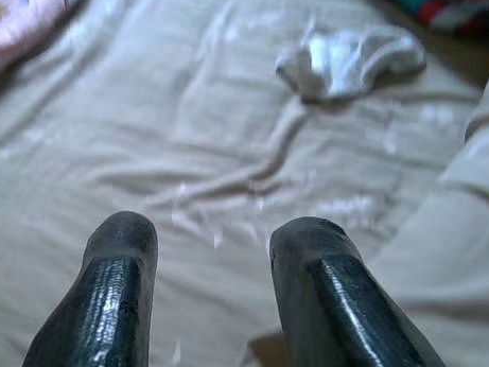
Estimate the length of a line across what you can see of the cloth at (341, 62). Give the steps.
True span ≈ 22.0 cm
Edge pixels: (276, 62), (424, 62)
Span in the image = 424 − 276 = 148 px
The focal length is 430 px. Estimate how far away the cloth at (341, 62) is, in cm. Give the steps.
Distance from the camera = focal length × true span ÷ span in the image = 430 × 22.0 ÷ 148 = 63.9 cm
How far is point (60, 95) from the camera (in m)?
0.599
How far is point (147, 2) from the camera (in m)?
0.739
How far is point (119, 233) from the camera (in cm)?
8.7
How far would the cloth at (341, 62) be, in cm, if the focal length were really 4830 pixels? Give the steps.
Distance from the camera = focal length × true span ÷ span in the image = 4830 × 22.0 ÷ 148 = 718.0 cm
